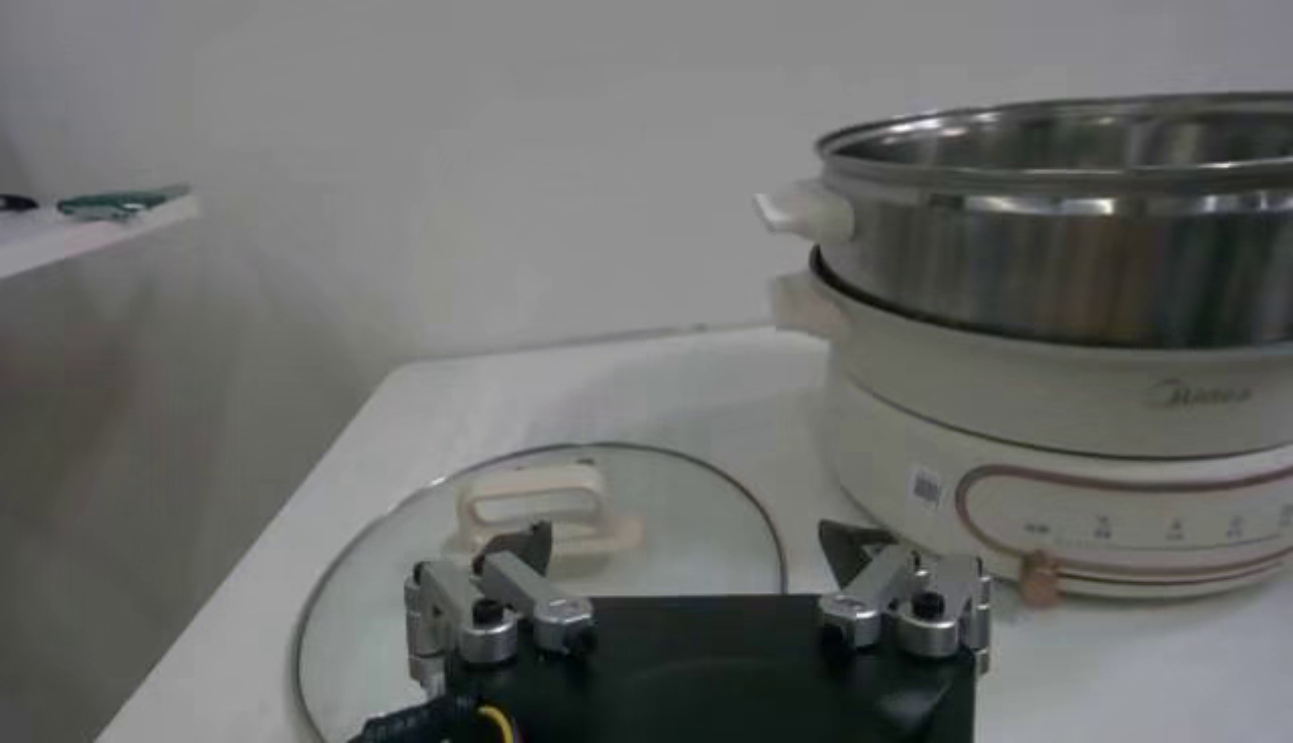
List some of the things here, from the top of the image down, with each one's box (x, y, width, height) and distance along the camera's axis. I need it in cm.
stainless steel steamer pot: [756, 93, 537, 256], 25.1 cm
green object: [57, 184, 133, 38], 48.8 cm
white electric cooker: [772, 271, 521, 327], 29.9 cm
glass pot lid: [293, 442, 493, 301], 40.9 cm

